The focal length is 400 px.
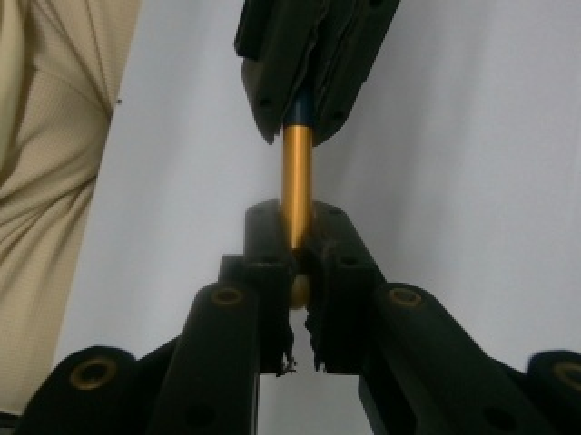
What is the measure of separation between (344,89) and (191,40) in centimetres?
13.8

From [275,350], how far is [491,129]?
0.214m

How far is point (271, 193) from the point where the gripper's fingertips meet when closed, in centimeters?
9.8

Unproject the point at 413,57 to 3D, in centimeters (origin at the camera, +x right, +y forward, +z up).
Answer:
(6.9, 23.1, 9.2)

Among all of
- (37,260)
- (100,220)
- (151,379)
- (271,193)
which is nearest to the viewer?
(151,379)

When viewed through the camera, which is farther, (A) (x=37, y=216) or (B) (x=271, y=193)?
(A) (x=37, y=216)

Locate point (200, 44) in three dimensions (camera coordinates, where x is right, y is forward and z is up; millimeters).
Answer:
(-47, 203, 91)

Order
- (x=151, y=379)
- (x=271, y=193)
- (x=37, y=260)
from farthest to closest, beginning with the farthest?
1. (x=37, y=260)
2. (x=271, y=193)
3. (x=151, y=379)

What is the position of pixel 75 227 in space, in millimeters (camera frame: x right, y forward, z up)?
(-143, 250, -7)

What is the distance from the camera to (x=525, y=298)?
239 millimetres

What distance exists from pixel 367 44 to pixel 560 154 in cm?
21.4

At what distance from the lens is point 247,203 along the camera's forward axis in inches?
8.06

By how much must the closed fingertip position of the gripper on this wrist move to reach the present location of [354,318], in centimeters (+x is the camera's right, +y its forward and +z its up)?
(1.5, -3.2, -1.4)

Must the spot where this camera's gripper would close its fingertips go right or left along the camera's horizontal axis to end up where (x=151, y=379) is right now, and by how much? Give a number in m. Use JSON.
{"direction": "left", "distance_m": 0.021}

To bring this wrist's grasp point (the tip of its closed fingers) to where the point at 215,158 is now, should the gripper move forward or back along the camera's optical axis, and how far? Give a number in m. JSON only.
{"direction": "forward", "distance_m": 0.089}

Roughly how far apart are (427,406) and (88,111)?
0.267 meters

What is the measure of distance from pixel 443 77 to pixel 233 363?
0.227m

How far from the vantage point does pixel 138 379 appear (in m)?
0.058

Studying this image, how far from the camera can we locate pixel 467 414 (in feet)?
0.166

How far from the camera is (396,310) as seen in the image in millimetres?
71

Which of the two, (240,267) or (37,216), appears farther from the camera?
(37,216)

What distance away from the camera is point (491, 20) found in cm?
24.4

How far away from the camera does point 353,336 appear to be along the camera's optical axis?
82 mm

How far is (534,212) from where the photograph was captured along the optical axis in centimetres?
24.4

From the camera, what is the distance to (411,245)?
22.5 centimetres

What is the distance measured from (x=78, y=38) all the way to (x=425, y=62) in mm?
218

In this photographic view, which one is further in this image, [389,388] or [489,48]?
[489,48]
